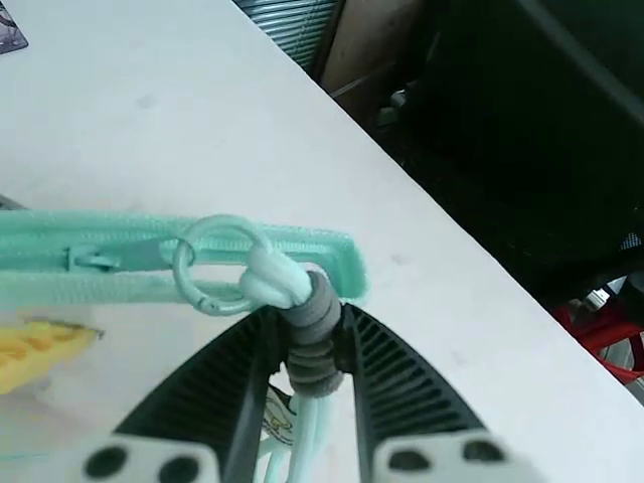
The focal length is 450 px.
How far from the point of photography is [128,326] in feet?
1.012

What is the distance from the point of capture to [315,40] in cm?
126.0

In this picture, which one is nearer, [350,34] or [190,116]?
[190,116]

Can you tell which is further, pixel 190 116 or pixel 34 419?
pixel 190 116

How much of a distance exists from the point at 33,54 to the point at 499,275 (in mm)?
497

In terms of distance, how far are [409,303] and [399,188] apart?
0.142m

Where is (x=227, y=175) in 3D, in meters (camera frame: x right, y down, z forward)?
(-0.096, -0.061, 0.415)

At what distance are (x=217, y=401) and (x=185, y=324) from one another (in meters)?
0.249

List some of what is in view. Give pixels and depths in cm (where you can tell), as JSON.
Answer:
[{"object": "grey bead", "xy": [307, 337], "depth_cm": 12.5}, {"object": "ring", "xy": [216, 266]}]

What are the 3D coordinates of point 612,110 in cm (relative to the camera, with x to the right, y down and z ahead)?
(31.1, -14.6, 50.5)

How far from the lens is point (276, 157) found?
0.452 m

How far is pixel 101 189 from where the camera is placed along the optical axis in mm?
361

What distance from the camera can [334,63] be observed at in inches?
55.56

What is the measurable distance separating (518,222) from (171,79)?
0.532 m

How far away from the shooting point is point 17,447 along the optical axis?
0.818 feet

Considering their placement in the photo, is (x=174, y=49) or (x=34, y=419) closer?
(x=34, y=419)

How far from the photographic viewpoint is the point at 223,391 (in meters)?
0.093

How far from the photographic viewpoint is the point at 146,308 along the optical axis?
32.0 cm
